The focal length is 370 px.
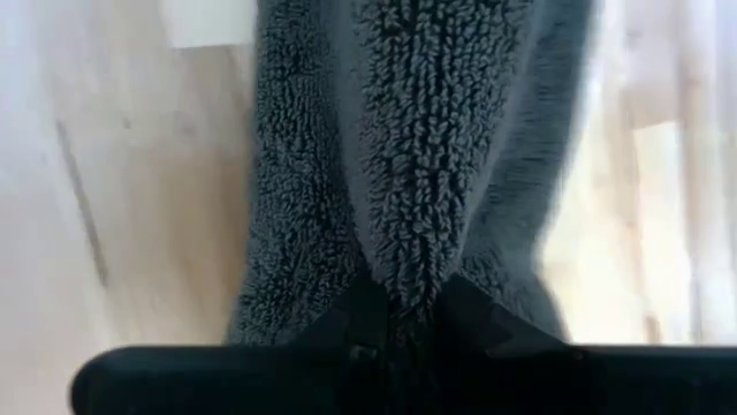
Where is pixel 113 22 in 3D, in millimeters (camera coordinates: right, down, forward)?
(-81, -59, 116)

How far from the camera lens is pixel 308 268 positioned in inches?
4.79

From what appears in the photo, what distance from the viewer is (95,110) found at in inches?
4.55

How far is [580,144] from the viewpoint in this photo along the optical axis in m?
0.191

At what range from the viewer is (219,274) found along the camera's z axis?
0.434 feet

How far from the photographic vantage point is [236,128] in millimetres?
130

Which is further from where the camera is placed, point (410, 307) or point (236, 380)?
point (410, 307)

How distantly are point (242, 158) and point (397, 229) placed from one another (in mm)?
71

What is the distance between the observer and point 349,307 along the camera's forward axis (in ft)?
0.233

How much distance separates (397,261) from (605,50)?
18.3 centimetres

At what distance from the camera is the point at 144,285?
0.407 ft

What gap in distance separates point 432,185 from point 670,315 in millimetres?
234

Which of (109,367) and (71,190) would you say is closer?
(109,367)

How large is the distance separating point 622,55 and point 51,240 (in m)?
0.264

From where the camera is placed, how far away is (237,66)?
5.07 inches

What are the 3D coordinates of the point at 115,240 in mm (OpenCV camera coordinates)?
(-83, 9, 120)

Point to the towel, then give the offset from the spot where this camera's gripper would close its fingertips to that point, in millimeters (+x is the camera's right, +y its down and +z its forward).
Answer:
(411, 271), offset (-1, -5, -23)
